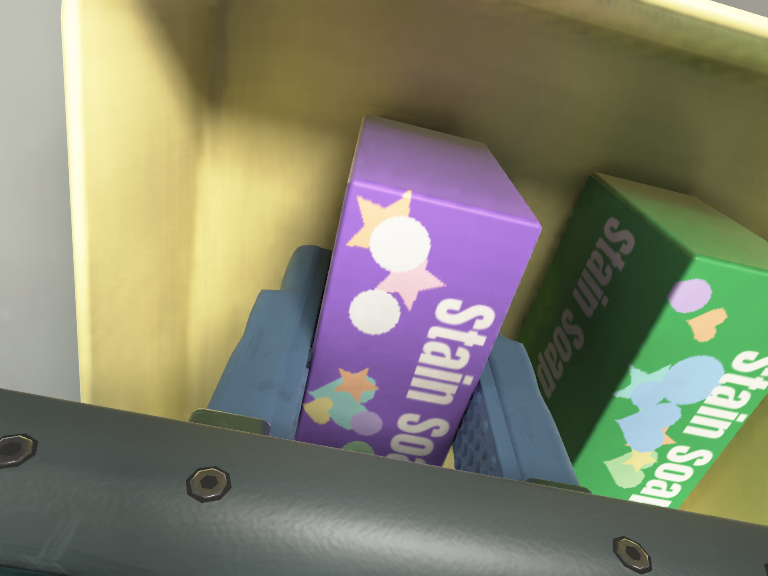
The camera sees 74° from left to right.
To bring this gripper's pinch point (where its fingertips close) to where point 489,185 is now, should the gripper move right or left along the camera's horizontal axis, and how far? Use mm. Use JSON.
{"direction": "right", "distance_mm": 20}

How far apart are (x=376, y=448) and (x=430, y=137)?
77 millimetres

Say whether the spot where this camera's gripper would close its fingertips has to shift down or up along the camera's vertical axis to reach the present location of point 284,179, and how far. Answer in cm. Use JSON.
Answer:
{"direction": "up", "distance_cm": 3.4}

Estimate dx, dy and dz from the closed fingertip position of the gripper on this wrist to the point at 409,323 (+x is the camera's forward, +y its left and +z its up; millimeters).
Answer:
(-54, -4, -6)

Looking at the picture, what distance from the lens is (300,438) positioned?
4.47 inches

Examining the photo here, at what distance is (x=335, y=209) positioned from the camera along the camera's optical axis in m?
0.161

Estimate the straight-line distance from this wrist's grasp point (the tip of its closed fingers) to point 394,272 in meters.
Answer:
0.059

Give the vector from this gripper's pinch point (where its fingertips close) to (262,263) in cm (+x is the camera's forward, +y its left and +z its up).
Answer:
(1.8, 4.1, 0.9)

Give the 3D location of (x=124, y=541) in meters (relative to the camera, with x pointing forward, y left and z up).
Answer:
(0.049, 0.025, -0.024)

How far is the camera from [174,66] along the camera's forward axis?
117 millimetres

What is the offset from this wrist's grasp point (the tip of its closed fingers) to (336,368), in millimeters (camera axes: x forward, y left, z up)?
(-49, 10, -15)

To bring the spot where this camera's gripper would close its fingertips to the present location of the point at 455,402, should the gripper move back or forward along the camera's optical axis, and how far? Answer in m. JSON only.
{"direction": "back", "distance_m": 0.045}

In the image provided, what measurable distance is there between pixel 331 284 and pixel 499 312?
0.032m

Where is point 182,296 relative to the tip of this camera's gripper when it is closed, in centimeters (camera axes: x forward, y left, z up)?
(1.2, 6.5, -0.2)

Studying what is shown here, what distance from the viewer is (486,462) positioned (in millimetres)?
93

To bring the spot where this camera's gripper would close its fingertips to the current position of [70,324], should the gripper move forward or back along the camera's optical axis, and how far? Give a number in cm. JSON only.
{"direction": "forward", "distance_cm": 3.3}

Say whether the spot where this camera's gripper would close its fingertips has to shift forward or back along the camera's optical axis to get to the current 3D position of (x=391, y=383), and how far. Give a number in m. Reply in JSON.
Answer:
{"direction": "back", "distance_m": 0.047}

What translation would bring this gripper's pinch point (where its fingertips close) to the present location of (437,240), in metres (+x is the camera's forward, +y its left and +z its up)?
(-0.062, -0.009, 0.010)

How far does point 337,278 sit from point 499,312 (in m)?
0.031

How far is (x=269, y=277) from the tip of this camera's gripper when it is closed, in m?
0.044
